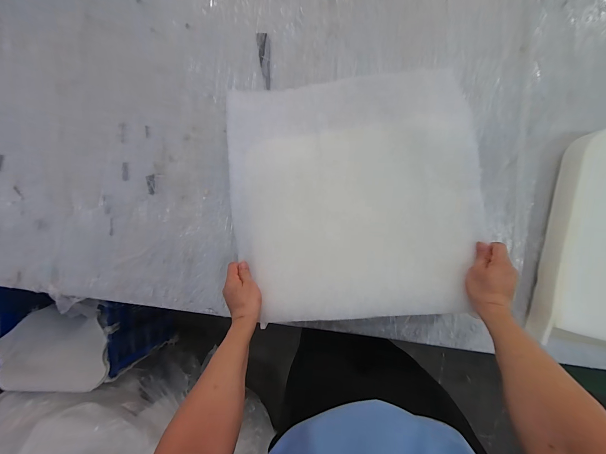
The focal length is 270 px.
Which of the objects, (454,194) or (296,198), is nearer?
(454,194)

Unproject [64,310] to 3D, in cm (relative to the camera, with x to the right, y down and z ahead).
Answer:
(-66.4, 23.2, 75.3)

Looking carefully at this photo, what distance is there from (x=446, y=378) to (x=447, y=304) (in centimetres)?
90.6

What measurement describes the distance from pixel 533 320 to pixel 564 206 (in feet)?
0.78

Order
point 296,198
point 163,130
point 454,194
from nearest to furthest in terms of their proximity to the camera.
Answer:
point 454,194
point 296,198
point 163,130

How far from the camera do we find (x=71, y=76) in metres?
0.72

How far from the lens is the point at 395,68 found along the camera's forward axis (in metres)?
0.61

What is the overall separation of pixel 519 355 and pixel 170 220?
2.470 feet

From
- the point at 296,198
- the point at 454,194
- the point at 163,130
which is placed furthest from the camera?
the point at 163,130

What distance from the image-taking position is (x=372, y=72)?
0.62 m

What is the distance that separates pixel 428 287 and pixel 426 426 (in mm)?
242

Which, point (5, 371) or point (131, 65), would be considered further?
point (5, 371)

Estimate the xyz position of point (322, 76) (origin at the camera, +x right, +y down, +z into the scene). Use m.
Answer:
(0.046, -0.350, 0.629)

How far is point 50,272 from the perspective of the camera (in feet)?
2.48

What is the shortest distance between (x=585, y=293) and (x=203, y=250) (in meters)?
1.15

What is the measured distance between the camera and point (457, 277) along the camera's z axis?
53.6 cm

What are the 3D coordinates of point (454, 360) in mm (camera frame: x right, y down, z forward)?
(669, 589, 1192)

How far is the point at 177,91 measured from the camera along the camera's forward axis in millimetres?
689

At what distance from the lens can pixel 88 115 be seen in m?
0.71

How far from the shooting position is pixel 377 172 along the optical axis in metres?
0.58

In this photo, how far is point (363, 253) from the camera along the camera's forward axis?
58.6cm

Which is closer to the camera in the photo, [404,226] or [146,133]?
[404,226]

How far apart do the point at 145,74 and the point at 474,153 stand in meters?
0.81
